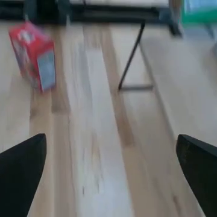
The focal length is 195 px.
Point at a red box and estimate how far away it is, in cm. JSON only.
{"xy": [34, 57], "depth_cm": 33.0}
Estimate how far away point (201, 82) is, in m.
0.30
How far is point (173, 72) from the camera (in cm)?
30.1
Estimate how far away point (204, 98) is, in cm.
28.3
